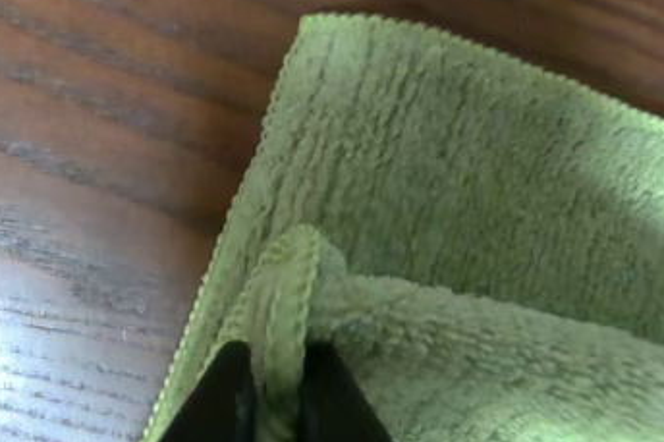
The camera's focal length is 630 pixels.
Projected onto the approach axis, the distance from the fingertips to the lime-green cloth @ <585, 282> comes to 3.9 cm.
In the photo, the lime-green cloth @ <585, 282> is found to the right of the gripper.
